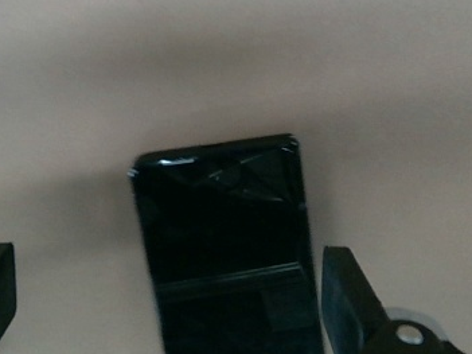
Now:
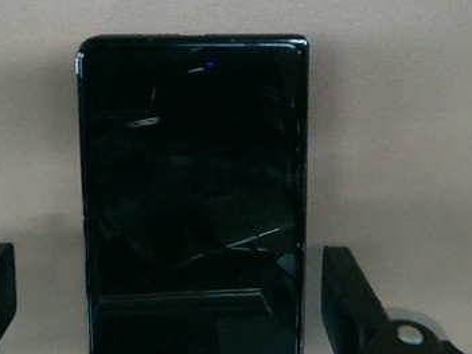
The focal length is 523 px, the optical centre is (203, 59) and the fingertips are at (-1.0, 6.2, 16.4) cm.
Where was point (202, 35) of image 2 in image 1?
[218, 147]
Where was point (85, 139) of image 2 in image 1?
[145, 227]
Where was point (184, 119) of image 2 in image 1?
[214, 208]
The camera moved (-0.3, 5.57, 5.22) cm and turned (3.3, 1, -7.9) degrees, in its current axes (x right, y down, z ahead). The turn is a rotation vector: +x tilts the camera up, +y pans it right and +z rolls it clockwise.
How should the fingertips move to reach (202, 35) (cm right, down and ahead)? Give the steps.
In image 1: (218, 147)
Lens distortion: small
With the camera's turn undone = (218, 147) rotated by (-3.3, -1, 7.9) degrees = (195, 179)
Shift in y = 179 − 35 = 144 px
Pixels from centre = 179 − 59 = 120 px
Depth = (focal length × move down − pixels from centre × move ahead) / shift = (523 × 5.57 − 120 × 5.22) / 144 = (2913.11 − 626.4) / 144 = 2286.71 / 144 = 15.9 cm
Right of the camera = (x − centre x) × depth / focal length = (202 − 203) × 15.9 / 523 = 0.0 cm
Down from the camera = (y − centre y) × depth / focal length = (35 − 59) × 15.9 / 523 = -0.7 cm
Offset = (right, down, depth) − fingertips = (0.0, -0.7, 15.9) − (-1.0, 6.2, 16.4) = (1.0, -6.9, -0.5) cm
Between the fingers? no
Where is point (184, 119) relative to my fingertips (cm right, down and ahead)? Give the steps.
In image 1: (214, 208)
Lens distortion: small
With the camera's turn undone = (214, 208) rotated by (-3.3, -1, 7.9) degrees = (182, 241)
Shift in y = 241 − 119 = 122 px
Pixels from centre = 241 − 59 = 182 px
Depth = (focal length × move down − pixels from centre × move ahead) / shift = (523 × 5.57 − 182 × 5.22) / 122 = (2913.11 − 950.04) / 122 = 1963.07 / 122 = 16.1 cm
Right of the camera = (x − centre x) × depth / focal length = (184 − 203) × 16.1 / 523 = -0.6 cm
Down from the camera = (y − centre y) × depth / focal length = (119 − 59) × 16.1 / 523 = 1.8 cm
Offset = (right, down, depth) − fingertips = (-0.6, 1.8, 16.1) − (-1.0, 6.2, 16.4) = (0.4, -4.4, -0.3) cm
Between the fingers? no
